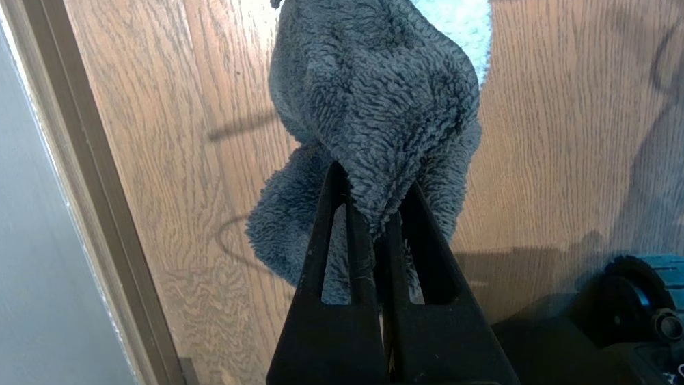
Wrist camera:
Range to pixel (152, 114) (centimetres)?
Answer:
about 48.6 cm
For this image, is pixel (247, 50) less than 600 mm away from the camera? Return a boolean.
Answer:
true
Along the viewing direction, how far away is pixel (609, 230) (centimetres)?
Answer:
about 54.9 cm
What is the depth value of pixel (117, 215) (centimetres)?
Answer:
about 51.2 cm
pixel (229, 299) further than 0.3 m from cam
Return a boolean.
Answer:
true
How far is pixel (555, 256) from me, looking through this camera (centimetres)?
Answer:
about 56.4 cm
